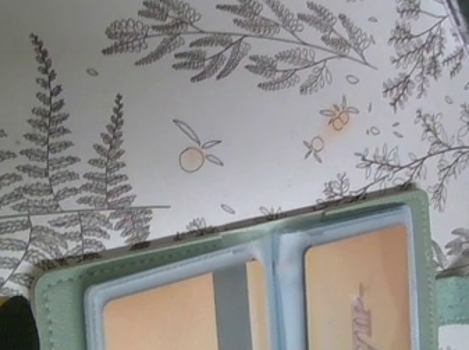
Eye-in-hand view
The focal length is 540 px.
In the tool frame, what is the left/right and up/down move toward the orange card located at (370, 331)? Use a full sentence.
Move the gripper 38 mm to the right and 89 mm down.
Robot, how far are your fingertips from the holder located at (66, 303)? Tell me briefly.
Approximately 78 mm.
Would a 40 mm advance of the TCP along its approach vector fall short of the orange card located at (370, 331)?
Yes
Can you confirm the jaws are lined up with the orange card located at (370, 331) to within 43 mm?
No
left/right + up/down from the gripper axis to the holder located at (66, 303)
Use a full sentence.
Move the gripper 56 mm to the left and 36 mm down.
